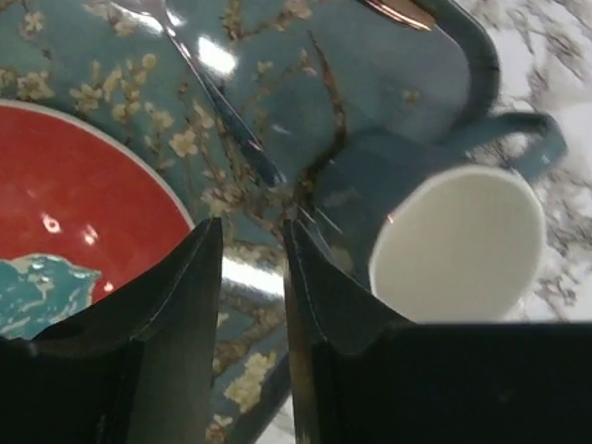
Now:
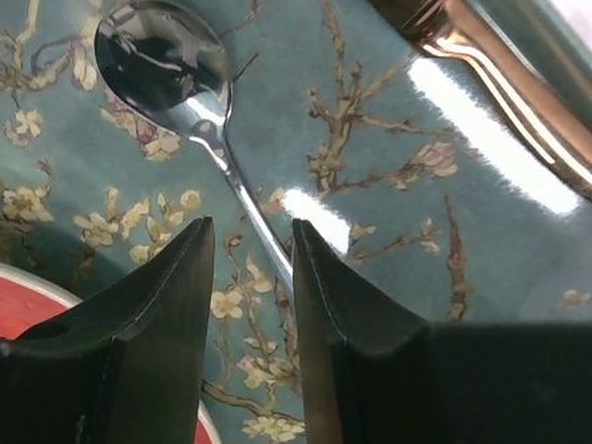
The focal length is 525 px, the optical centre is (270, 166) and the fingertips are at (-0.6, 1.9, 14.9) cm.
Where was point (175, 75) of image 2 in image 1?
out of view
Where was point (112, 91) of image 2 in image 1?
out of view
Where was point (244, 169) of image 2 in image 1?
[181, 32]
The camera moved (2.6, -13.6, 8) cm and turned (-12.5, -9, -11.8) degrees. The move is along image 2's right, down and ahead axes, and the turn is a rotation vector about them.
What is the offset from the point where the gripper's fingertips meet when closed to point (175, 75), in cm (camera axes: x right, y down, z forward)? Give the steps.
Same point in image 1: out of view, so can't triangulate
Estimated depth ≈ 15.3 cm
Right of the camera = (x - centre x) * depth / focal length = (175 - 270) * 15.3 / 525 = -2.8 cm
Down from the camera = (y - centre y) * depth / focal length = (75 - 166) * 15.3 / 525 = -2.7 cm
From the fingertips = (right, down, depth) - fingertips = (-2.8, -2.7, 15.3) - (-0.6, 1.9, 14.9) = (-2.2, -4.6, 0.4) cm
Would the fingertips close on that exact spot? no
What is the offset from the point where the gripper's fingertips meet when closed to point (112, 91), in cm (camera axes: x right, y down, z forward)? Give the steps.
Same point in image 1: out of view, so can't triangulate
Estimated depth ≈ 15.8 cm
Right of the camera = (x - centre x) * depth / focal length = (112 - 270) * 15.8 / 525 = -4.8 cm
Down from the camera = (y - centre y) * depth / focal length = (91 - 166) * 15.8 / 525 = -2.3 cm
From the fingertips = (right, down, depth) - fingertips = (-4.8, -2.3, 15.8) - (-0.6, 1.9, 14.9) = (-4.2, -4.2, 0.9) cm
Would the fingertips close on that exact spot? no
